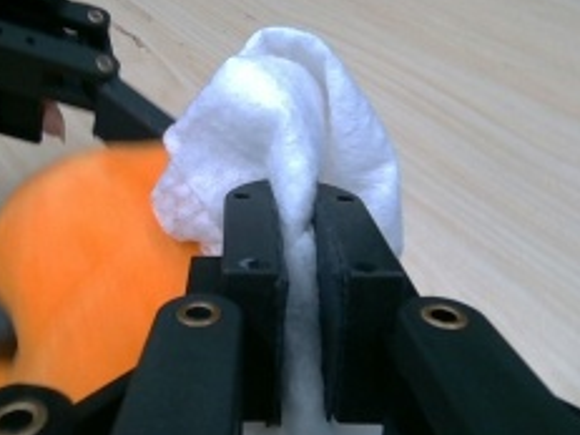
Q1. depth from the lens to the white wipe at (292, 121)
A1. 9.8 centimeters

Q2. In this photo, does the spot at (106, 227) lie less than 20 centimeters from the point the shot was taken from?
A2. Yes

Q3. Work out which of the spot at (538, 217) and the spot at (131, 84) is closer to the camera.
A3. The spot at (538, 217)

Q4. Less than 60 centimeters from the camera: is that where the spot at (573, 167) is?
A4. Yes

